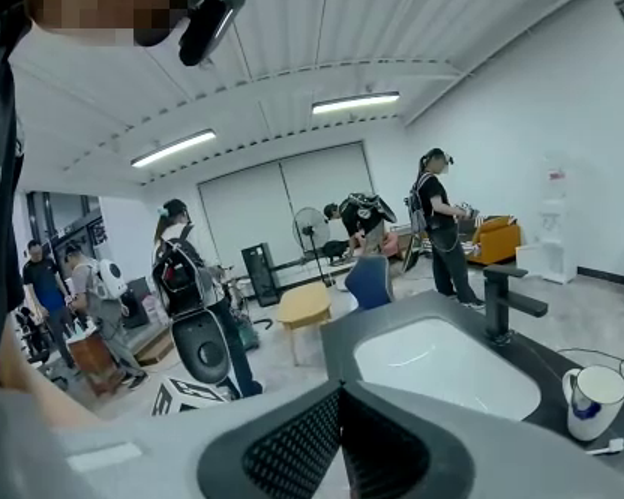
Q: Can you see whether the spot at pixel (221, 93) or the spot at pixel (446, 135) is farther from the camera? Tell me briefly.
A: It would be the spot at pixel (446, 135).
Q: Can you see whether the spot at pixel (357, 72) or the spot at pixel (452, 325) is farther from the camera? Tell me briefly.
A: It would be the spot at pixel (357, 72).
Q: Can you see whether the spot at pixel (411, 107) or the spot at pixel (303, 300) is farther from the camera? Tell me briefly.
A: It would be the spot at pixel (411, 107).
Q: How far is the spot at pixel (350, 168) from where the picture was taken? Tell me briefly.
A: Estimated at 4.36 meters.
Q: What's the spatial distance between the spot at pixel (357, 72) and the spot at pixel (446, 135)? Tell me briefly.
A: I get 1.91 meters.
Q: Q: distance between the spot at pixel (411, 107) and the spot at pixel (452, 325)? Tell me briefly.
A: Roughly 4.51 meters.
